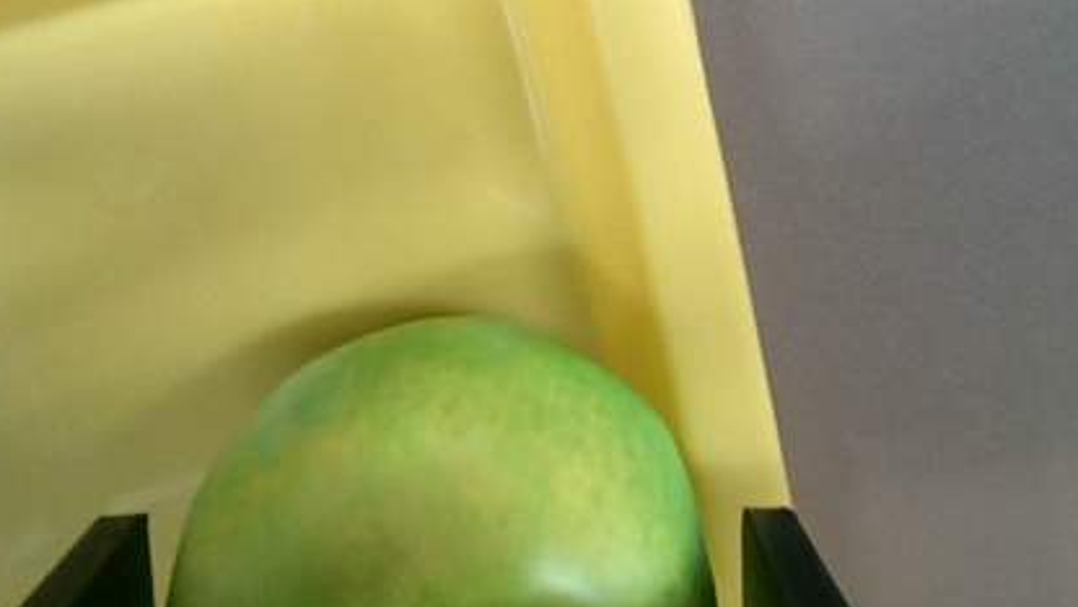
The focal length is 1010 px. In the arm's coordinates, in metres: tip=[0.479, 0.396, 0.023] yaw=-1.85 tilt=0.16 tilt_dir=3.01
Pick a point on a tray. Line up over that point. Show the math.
Tray: pixel (97, 115)
Where the gripper would land: (447, 530)
Gap right in the image: about -0.055 m
Gap up in the image: about 0.066 m
Image right, in the arm's axes = (cos(yaw), sin(yaw)) = (cos(-1.85), sin(-1.85)) = (-0.276, -0.961)
Image up, in the arm's axes = (-sin(yaw), cos(yaw)) = (0.961, -0.276)
Move = gap right * image right + gap up * image up = -0.055 * (-0.276, -0.961) + 0.066 * (0.961, -0.276) = (0.079, 0.035) m
Goal = tip + move = (0.479, 0.396) + (0.079, 0.035) = (0.558, 0.431) m
Length of the move = sqrt(0.079^2 + 0.035^2) = 0.086 m
Lined up already (within 0.02 m)? 0.086 >= 0.02, so no
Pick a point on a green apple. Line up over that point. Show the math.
Green apple: pixel (441, 569)
Where the gripper would land: (447, 530)
Gap right in the image: about 0.001 m
Gap up in the image: about 0.022 m (as if seen from straight overhead; perspective puts the point's pixel below the landing spot)
Image right, in the arm's axes = (cos(yaw), sin(yaw)) = (cos(-1.85), sin(-1.85)) = (-0.276, -0.961)
Image up, in the arm's axes = (-sin(yaw), cos(yaw)) = (0.961, -0.276)
Move = gap right * image right + gap up * image up = 0.001 * (-0.276, -0.961) + 0.022 * (0.961, -0.276) = (0.021, -0.007) m
Goal = tip + move = (0.479, 0.396) + (0.021, -0.007) = (0.500, 0.389) m
Length of the move = sqrt(0.021^2 + (-0.007)^2) = 0.022 m
Lined up already (within 0.02 m)? 0.022 >= 0.02, so no
